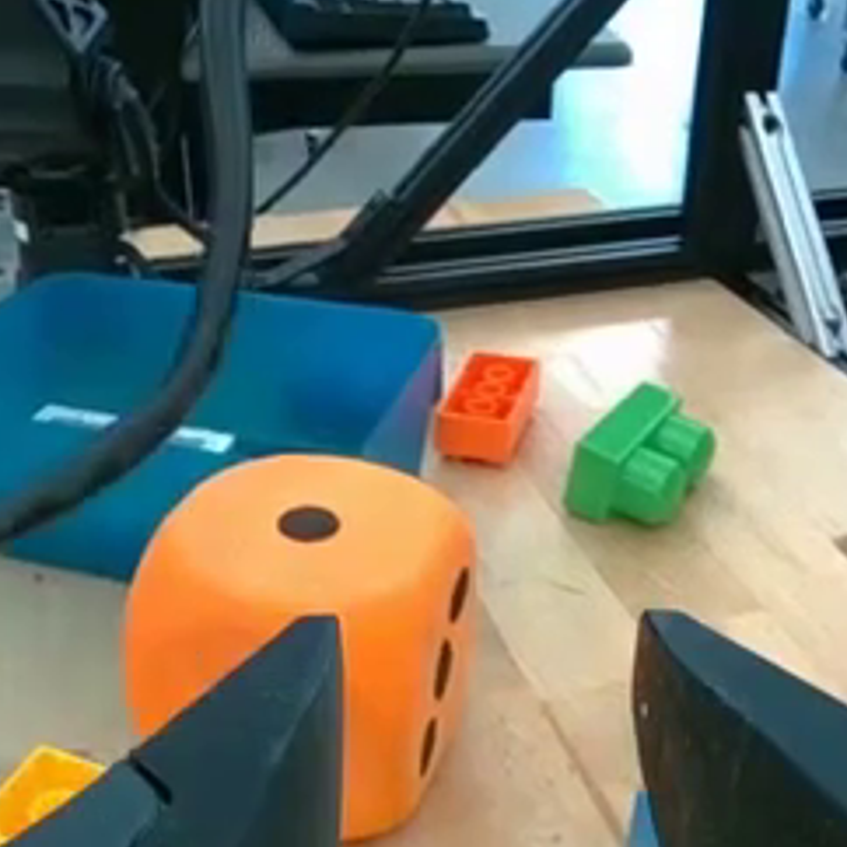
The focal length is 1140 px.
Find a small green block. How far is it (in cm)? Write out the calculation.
Location: (649, 446)
Endpoints: (595, 426), (677, 507)
Apparent size = sqrt((677 - 595)**2 + (507 - 426)**2) = 115 px
Physical size ~ 4.4 cm
Depth = focal length * physical size / apparent size = 1140 * 4.4 / 115 = 43.6 cm
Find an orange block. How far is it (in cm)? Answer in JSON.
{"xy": [484, 411], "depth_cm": 48.5}
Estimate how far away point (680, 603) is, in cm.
40.1
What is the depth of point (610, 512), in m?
0.444
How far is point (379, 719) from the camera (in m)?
0.282
